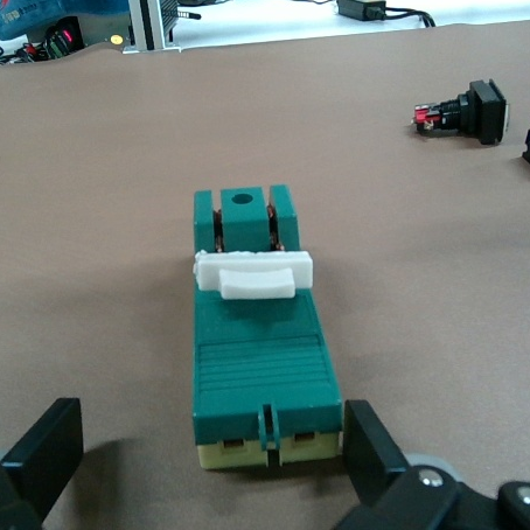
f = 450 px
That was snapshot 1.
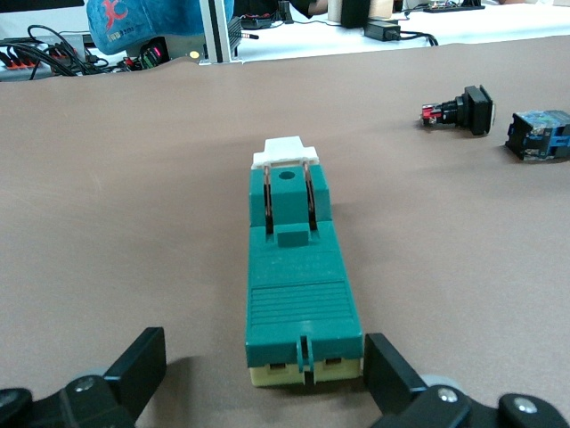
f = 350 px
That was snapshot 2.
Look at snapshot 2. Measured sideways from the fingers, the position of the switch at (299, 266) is 1.6 cm right.
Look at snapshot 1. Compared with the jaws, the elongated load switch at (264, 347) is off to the right.
